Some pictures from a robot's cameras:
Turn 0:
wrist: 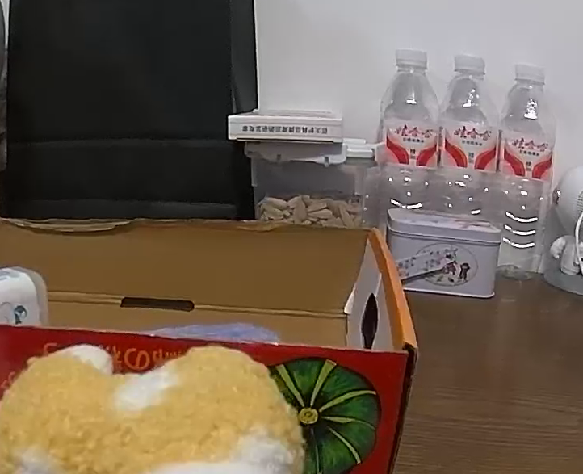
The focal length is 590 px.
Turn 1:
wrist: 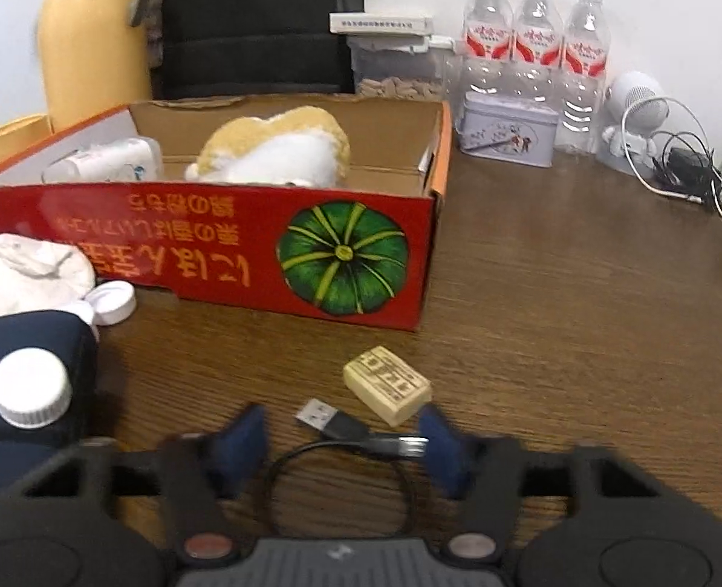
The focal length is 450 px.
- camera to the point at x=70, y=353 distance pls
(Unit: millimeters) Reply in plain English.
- Estimated at 148 millimeters.
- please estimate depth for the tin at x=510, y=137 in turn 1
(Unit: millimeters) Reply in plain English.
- Maybe 452 millimeters.
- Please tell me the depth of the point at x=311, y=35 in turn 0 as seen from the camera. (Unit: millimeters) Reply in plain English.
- 648 millimeters.
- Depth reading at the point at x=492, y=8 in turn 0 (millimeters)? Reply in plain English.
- Roughly 612 millimeters.
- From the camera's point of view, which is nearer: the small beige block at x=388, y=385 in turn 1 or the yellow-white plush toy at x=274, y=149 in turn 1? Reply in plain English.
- I'd say the small beige block.
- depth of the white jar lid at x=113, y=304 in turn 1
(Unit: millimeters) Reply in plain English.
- Maybe 215 millimeters.
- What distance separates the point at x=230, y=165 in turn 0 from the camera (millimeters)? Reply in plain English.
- Around 566 millimeters.
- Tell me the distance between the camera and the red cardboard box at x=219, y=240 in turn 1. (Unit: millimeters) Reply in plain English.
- The red cardboard box at x=219, y=240 in turn 1 sits about 206 millimeters away.
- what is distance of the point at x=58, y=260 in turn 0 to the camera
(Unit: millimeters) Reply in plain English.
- Roughly 463 millimeters.
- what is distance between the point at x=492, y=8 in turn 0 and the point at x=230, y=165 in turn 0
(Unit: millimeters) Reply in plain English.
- I get 345 millimeters.
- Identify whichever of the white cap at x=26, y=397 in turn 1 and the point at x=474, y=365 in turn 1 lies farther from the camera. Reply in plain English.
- The farther one is the point at x=474, y=365 in turn 1.
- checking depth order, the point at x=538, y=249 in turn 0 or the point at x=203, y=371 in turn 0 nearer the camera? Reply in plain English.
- The point at x=203, y=371 in turn 0 is closer to the camera.
